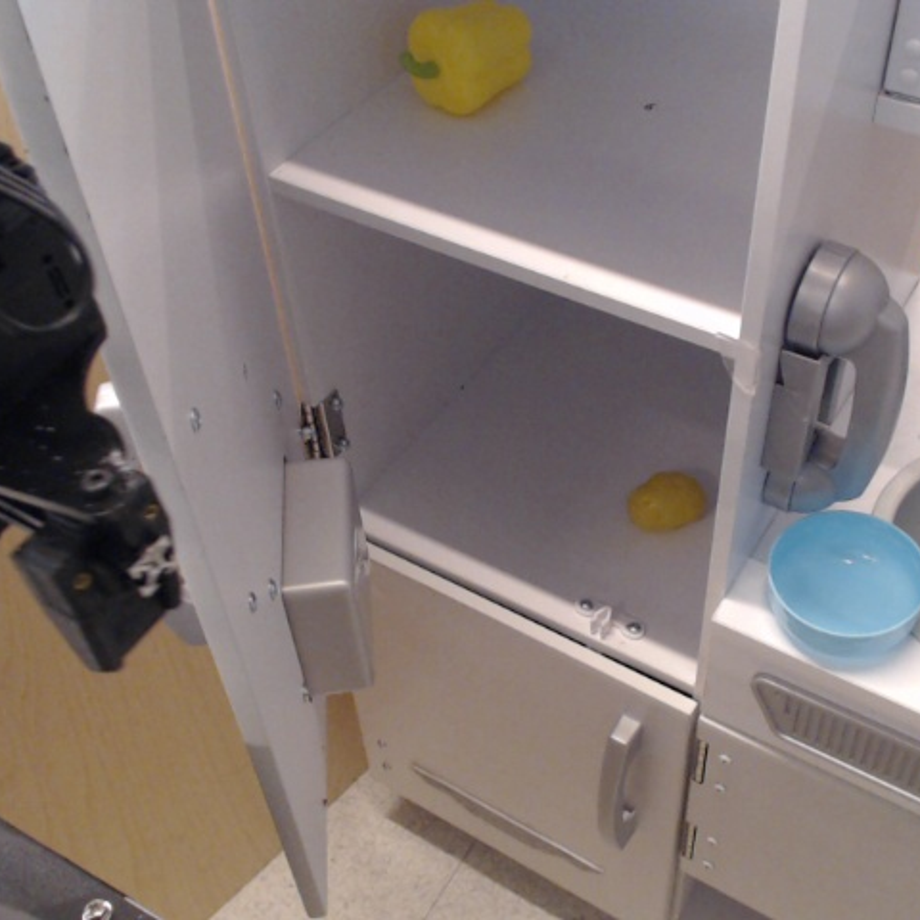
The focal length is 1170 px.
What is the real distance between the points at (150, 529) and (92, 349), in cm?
4.1
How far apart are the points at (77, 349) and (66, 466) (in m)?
0.031
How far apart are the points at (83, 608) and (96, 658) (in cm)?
3.0
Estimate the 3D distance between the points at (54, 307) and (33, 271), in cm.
1.0
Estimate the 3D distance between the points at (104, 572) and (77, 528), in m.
0.015
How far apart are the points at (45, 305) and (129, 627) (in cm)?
7.9
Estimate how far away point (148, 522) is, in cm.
24.7
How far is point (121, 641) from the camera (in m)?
0.269
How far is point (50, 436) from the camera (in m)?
0.230
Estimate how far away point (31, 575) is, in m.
0.235
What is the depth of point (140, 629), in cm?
27.4
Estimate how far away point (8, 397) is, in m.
0.232
